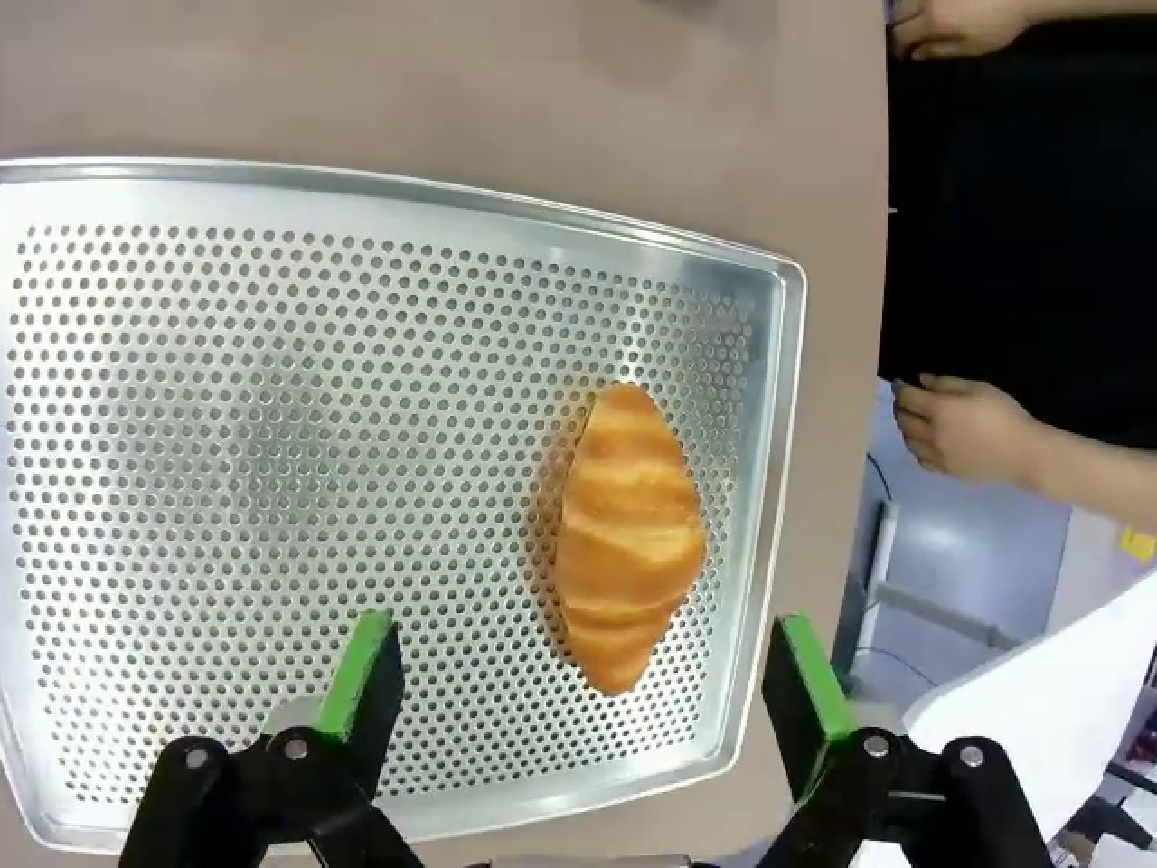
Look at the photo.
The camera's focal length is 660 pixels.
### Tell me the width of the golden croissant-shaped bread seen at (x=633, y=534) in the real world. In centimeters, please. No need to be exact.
6 cm

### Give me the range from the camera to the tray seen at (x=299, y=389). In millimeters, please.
242 mm

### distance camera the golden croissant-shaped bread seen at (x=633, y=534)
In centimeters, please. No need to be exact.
27 cm

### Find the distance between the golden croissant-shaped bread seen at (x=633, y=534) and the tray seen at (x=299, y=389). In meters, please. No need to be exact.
0.15 m

